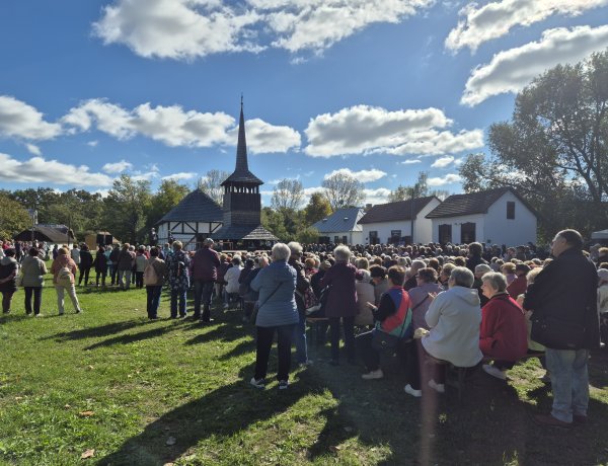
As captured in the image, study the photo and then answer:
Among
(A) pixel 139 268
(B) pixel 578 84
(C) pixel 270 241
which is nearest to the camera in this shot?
(A) pixel 139 268

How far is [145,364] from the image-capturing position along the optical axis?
20.7 feet

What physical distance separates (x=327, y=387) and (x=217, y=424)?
1680 millimetres

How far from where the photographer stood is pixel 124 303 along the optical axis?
12203 mm

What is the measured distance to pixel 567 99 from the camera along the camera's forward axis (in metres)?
31.7

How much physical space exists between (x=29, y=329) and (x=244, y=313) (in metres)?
4.68

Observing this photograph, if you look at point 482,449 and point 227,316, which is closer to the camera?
point 482,449

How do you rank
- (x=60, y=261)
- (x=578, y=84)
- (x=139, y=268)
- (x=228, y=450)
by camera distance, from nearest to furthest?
(x=228, y=450) < (x=60, y=261) < (x=139, y=268) < (x=578, y=84)

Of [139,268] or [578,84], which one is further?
[578,84]

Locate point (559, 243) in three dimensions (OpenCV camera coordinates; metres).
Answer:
(2.86, 0.12, 4.38)

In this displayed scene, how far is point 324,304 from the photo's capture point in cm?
704

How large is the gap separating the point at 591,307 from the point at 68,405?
20.0ft

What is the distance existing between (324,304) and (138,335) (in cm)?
408

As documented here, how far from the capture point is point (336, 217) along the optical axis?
189 ft

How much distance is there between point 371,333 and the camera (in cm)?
575

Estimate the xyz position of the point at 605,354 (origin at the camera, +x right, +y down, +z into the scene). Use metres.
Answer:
(5.29, 2.13, 6.88)

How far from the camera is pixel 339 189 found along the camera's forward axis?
73812 mm

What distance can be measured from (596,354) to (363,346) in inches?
176

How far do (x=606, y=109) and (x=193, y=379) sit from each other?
3742cm

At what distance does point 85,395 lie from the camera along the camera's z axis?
199 inches

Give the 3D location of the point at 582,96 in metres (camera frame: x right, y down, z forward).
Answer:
(22.17, -10.86, 31.25)

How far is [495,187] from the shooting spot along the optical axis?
36.9 m

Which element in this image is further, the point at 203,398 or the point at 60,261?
the point at 60,261
